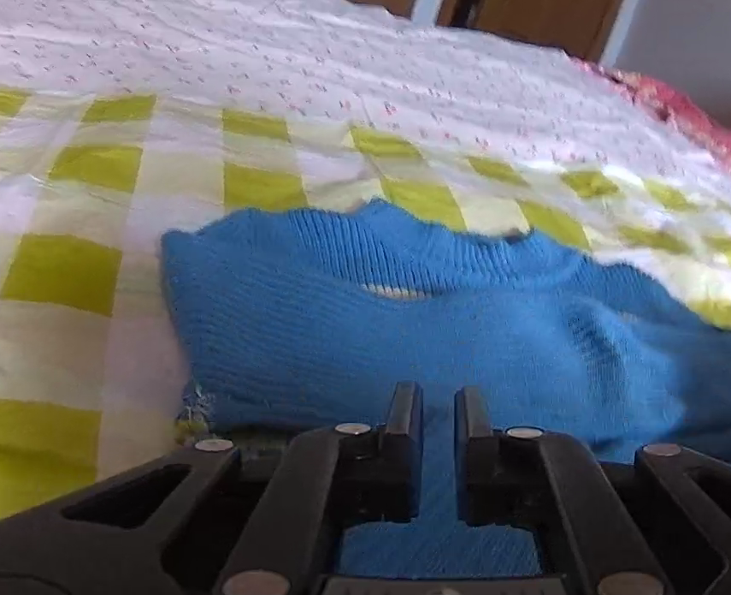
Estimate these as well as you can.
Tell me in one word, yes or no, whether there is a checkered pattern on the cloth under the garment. Yes
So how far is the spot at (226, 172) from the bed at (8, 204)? 15.2 cm
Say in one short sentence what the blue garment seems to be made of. It seems to be made of ribbed knit fabric.
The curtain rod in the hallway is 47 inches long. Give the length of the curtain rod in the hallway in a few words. 47 inches
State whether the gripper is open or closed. Slightly open
